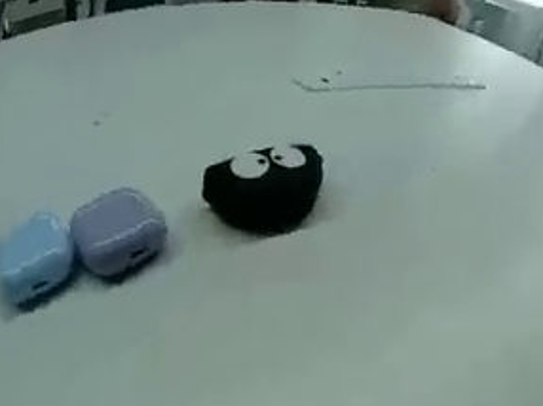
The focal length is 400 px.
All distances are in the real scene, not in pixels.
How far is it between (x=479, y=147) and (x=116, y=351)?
13.53 inches

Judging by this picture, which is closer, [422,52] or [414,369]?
[414,369]

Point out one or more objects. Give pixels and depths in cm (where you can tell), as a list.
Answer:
- white table [397, 283]: 20.0 cm
- purple case [120, 228]: 19.5 cm
- blue case [31, 258]

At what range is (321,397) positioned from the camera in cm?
14.8

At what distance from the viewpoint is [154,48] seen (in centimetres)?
54.0

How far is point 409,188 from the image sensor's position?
27.4 cm

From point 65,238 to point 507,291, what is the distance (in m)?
0.244

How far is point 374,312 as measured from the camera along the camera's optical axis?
18.4 cm

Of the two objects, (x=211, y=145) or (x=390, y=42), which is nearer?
(x=211, y=145)

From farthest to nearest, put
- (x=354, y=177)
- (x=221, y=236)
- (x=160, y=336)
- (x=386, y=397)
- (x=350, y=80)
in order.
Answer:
1. (x=350, y=80)
2. (x=354, y=177)
3. (x=221, y=236)
4. (x=160, y=336)
5. (x=386, y=397)

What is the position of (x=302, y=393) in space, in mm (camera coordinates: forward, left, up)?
(149, -10, -76)

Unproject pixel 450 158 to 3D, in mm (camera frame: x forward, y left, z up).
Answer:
(317, -150, 41)

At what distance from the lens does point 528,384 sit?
14.5cm

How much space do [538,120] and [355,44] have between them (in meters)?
0.314

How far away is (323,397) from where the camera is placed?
0.485 feet

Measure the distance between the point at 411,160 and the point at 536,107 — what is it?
1.137 feet

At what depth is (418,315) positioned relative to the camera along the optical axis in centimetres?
18.1

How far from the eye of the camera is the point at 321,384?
15.3 cm
